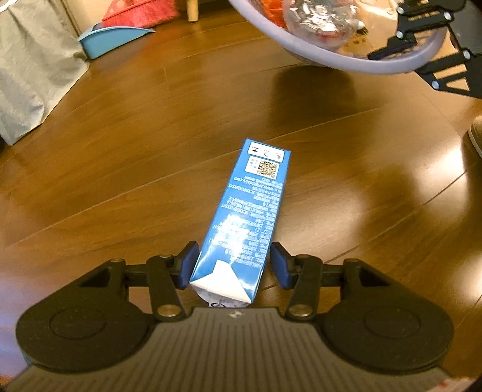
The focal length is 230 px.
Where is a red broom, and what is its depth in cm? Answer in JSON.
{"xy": [144, 14], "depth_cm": 53.0}
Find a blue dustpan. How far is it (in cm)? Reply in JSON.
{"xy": [98, 40], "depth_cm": 48.4}
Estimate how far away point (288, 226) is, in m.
0.183
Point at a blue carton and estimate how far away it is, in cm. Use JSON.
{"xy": [230, 264], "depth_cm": 11.7}
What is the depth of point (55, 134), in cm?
32.8
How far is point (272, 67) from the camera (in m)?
0.304
